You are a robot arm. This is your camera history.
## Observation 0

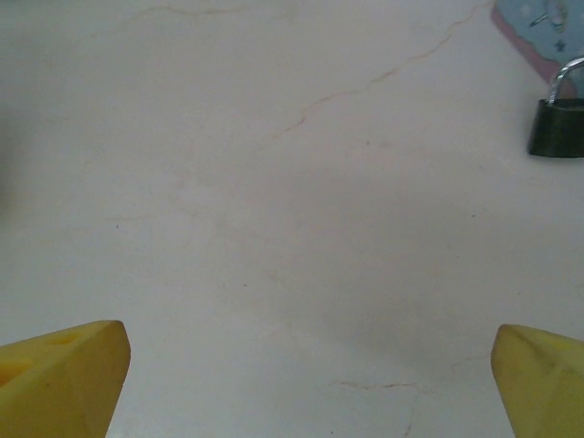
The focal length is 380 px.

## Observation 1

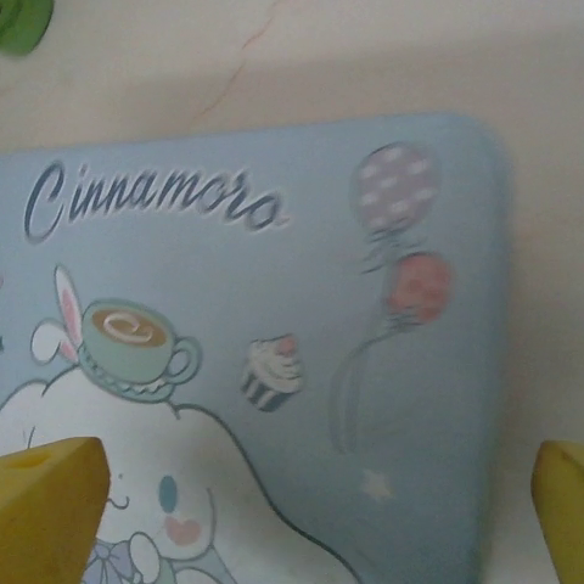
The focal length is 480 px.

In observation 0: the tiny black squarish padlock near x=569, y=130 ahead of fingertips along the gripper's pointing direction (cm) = 12.0
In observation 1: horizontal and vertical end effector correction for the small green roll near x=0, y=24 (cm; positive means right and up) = (-16.0, 8.5)
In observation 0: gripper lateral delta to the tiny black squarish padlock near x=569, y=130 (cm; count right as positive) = 13.1
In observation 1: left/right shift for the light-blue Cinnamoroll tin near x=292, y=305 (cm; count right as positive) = -0.6
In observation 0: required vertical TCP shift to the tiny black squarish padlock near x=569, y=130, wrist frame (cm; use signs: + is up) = 2.2
